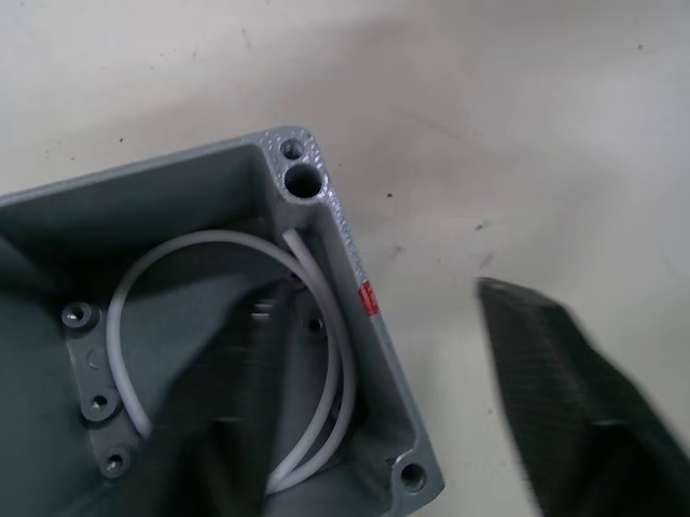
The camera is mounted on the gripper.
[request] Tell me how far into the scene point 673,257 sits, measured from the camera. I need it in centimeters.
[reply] 14.4 centimeters
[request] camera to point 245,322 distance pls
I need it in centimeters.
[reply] 7.3 centimeters
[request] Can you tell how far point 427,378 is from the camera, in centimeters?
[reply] 11.0 centimeters
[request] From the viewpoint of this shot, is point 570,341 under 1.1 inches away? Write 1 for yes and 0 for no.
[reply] 0
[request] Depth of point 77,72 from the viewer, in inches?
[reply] 4.8 inches
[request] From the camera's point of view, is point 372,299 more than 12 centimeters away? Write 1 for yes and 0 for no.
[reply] 0
